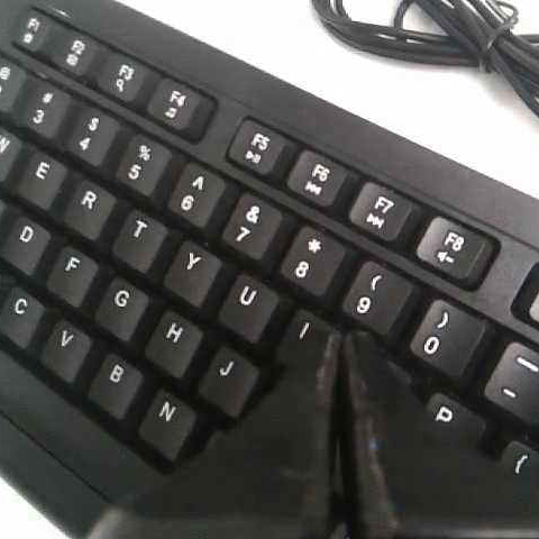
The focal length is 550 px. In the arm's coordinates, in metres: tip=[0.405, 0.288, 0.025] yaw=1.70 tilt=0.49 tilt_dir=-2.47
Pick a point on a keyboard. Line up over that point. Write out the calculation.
Keyboard: pixel (184, 213)
Where the gripper would land: (355, 388)
Offset right in the picture ≈ -0.049 m
Offset up in the picture ≈ 0.044 m
Picture right, in the arm's axes = (cos(yaw), sin(yaw)) = (cos(1.70), sin(1.70)) = (-0.129, 0.992)
Picture up, in the arm's axes = (-sin(yaw), cos(yaw)) = (-0.992, -0.129)
Move = offset right × picture right + offset up × picture up = -0.049 × (-0.129, 0.992) + 0.044 × (-0.992, -0.129) = (-0.037, -0.054) m
Goal = tip + move = (0.405, 0.288) + (-0.037, -0.054) = (0.368, 0.234) m
Length of the move = √((-0.037)² + (-0.054)²) = 0.065 m
Lined up to begin with (within 0.02 m)? 0.065 ≥ 0.02, so no
